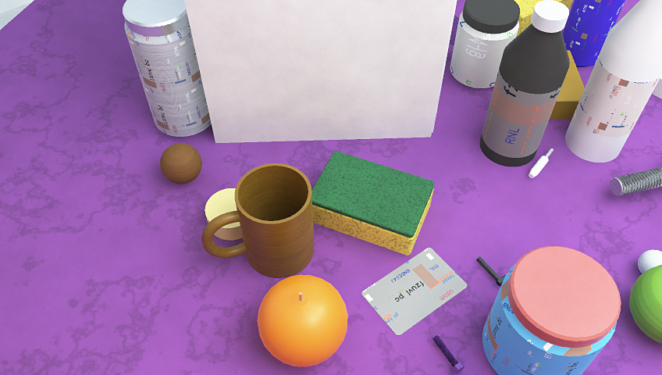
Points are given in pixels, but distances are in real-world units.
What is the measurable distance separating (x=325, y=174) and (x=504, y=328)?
23.0cm

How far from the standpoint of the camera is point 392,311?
0.56m

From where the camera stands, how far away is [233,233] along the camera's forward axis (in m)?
0.60

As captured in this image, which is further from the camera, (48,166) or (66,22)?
(66,22)

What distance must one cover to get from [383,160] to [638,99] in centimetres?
25.8

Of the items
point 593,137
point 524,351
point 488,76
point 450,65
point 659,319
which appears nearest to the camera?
point 524,351

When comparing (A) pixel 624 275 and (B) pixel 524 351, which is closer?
(B) pixel 524 351

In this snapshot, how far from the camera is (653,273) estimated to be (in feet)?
1.72

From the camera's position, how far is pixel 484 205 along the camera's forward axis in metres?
0.64

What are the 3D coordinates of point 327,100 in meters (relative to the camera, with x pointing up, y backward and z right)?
(0.091, -0.646, -0.004)

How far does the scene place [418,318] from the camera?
0.56m

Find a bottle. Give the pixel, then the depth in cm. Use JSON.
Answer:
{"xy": [527, 87], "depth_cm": 58.1}

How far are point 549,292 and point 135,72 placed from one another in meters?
0.55

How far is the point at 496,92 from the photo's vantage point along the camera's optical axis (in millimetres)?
619

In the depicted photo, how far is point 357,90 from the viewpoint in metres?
0.64

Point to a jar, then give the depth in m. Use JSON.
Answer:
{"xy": [551, 314], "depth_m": 0.446}

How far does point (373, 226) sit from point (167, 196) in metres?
0.22

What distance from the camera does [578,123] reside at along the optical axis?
65.5cm

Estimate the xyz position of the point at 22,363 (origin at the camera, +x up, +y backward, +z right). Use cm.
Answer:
(-15.1, -53.1, -26.5)
